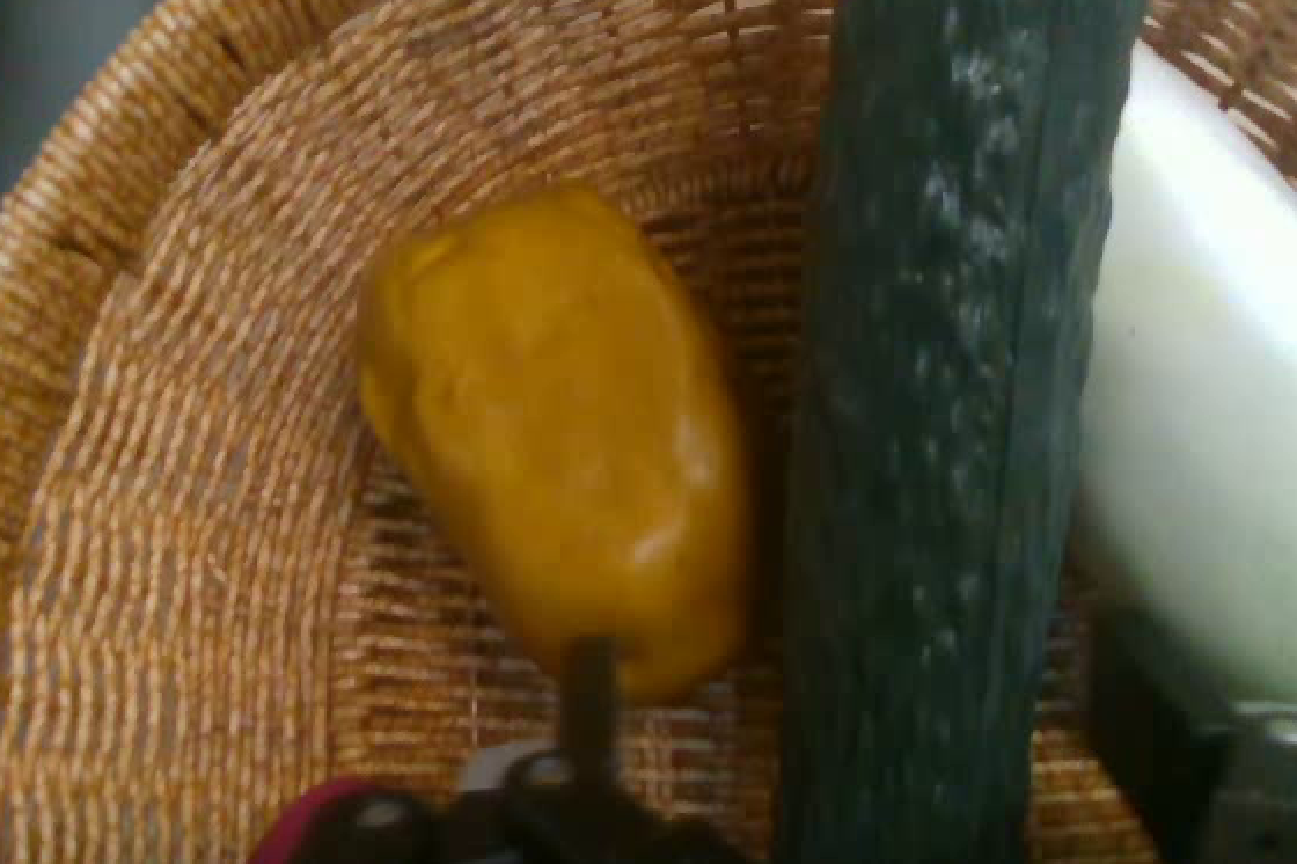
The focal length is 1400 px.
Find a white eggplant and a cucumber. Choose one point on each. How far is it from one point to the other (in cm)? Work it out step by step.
White eggplant: at (1224, 429), depth ≈ 19.0 cm
Cucumber: at (946, 360), depth ≈ 18.2 cm
Gap in the image plane ≈ 4.0 cm
Depth gap = 19.0 - 18.2 = 0.8 cm
Distance = sqrt(gap in the image plane^2 + depth gap^2) = sqrt(4.0^2 + 0.8^2) = 4.1 cm
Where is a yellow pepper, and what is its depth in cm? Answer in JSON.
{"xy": [563, 429], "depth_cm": 21.4}
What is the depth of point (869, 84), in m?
0.187
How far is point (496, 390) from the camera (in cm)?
21.7
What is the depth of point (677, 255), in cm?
25.7
